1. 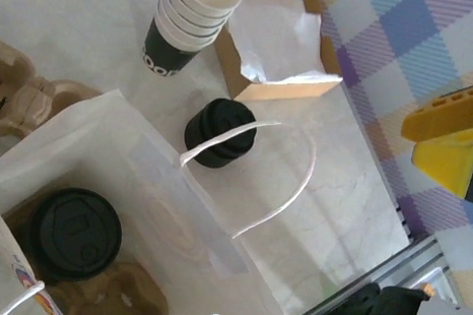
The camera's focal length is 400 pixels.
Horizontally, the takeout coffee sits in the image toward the left.
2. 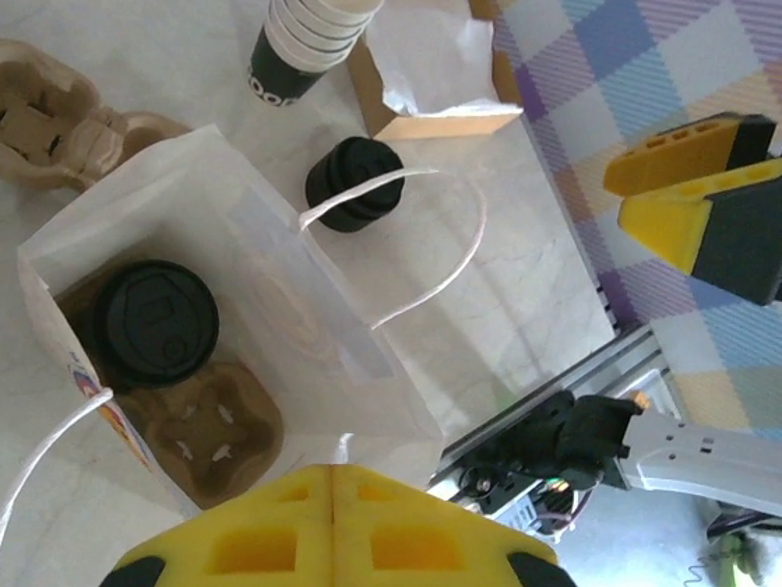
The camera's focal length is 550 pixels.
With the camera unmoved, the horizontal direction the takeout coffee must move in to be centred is right.
